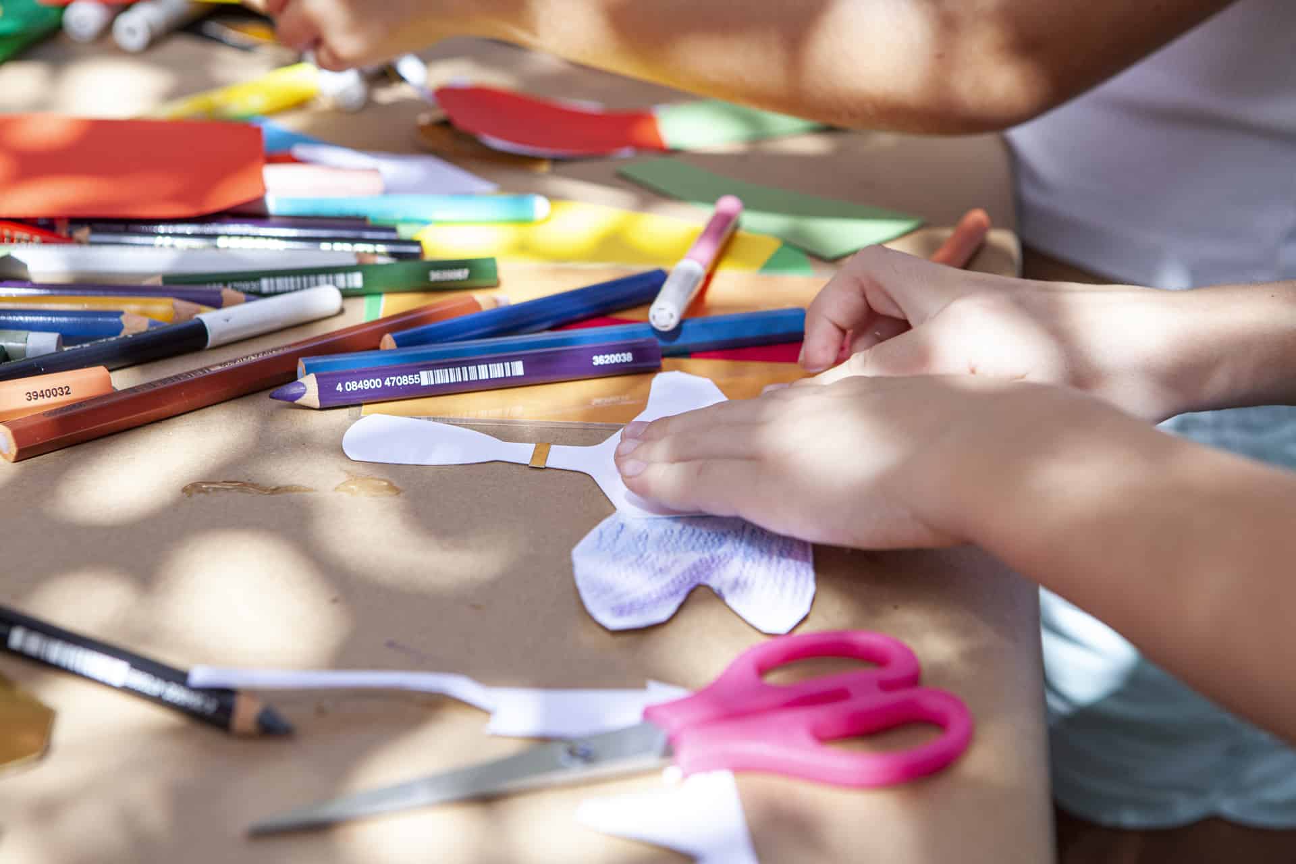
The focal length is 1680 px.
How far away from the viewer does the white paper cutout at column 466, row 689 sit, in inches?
15.7
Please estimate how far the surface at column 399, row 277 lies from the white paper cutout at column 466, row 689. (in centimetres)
19.7
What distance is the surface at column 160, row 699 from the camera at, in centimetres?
39.4
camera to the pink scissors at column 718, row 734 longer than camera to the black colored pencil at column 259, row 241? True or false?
False.
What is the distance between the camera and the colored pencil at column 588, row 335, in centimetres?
51.9
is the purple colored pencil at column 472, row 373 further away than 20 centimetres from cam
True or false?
True.
